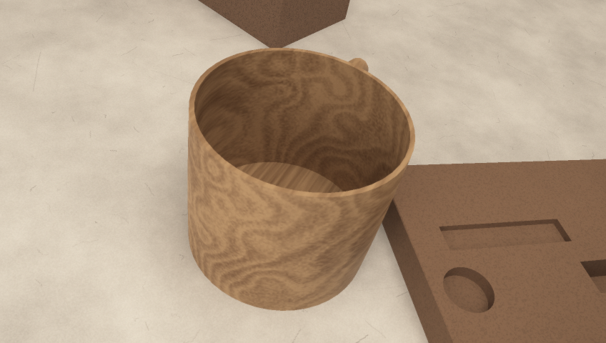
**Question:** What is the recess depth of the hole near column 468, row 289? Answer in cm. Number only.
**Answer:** 0.7

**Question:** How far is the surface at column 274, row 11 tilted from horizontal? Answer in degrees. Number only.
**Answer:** 90

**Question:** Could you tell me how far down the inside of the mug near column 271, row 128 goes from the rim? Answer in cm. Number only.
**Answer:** 7.5

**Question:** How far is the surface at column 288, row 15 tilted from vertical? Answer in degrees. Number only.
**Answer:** 0

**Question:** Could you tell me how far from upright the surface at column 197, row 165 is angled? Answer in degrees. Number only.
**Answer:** 0

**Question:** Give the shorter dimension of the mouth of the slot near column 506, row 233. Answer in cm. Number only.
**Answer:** 1.5

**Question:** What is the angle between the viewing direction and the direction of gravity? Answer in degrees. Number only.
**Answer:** 46

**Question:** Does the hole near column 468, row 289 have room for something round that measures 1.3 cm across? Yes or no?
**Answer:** yes

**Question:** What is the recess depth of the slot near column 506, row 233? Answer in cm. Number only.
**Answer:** 0.4

